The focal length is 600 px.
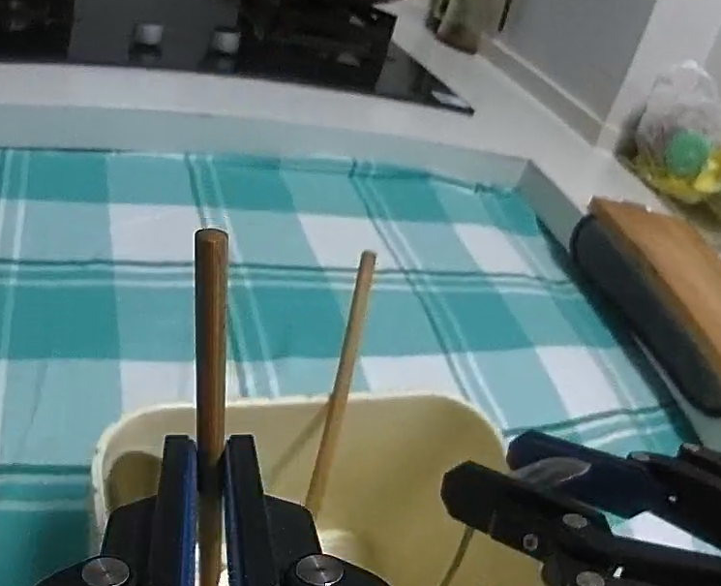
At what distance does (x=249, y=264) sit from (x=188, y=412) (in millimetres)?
272

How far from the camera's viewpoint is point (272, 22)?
74.4 centimetres

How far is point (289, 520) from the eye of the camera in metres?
0.10

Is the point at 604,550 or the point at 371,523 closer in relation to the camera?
the point at 604,550

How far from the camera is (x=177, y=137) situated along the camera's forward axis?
52.6 centimetres

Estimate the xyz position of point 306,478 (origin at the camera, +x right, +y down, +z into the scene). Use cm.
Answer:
(-2.0, 7.7, 24.1)

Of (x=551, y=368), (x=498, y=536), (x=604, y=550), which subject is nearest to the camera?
(x=604, y=550)

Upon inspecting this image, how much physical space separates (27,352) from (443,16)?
1026mm

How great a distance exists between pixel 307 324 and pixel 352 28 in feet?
1.70

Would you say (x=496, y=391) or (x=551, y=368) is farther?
(x=551, y=368)

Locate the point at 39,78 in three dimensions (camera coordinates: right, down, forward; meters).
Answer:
(-0.295, -0.209, 0.483)

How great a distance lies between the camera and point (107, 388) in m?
0.33

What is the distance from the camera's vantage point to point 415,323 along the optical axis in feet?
1.57

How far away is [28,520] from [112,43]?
0.53 meters

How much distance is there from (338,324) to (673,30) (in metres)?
0.75

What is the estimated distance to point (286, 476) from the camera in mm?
236

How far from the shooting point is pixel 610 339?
582 mm

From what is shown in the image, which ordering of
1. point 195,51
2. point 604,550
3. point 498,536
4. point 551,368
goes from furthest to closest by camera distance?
1. point 195,51
2. point 551,368
3. point 498,536
4. point 604,550

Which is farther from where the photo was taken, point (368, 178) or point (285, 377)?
point (368, 178)

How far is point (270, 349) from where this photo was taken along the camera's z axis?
0.40 meters

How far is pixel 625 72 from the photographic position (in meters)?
0.81

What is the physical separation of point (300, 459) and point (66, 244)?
0.919ft

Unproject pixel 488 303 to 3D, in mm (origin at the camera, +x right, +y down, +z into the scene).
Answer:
(118, 9, 541)
